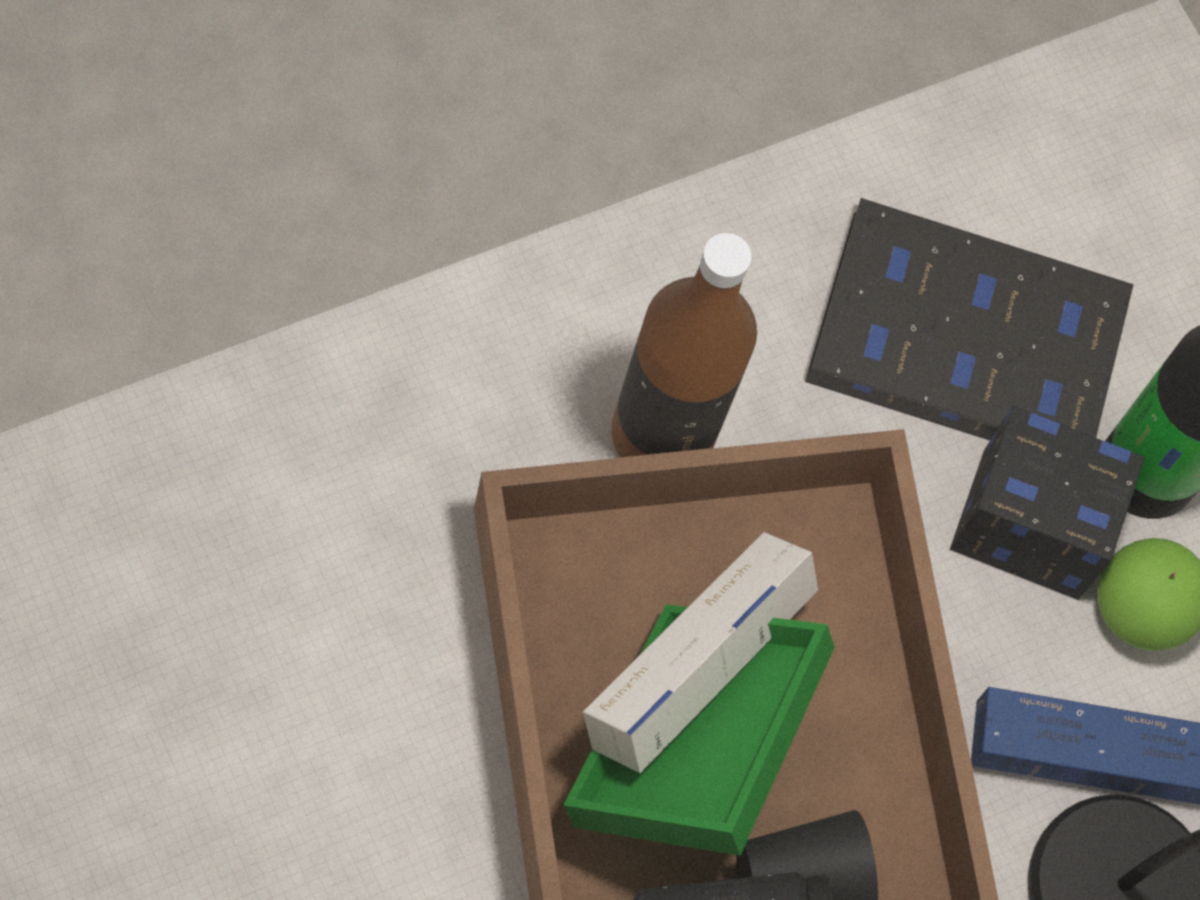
1. Estimate how far from the lens the book located at (966, 327) is. No need to be exact.
Roughly 212 centimeters.
2. Point (763, 451) closer than 90 centimeters to the lens?
No.
3. Can you tell how far the bottle located at (688, 357) is from the camera? No need to be exact.
Roughly 189 centimeters.
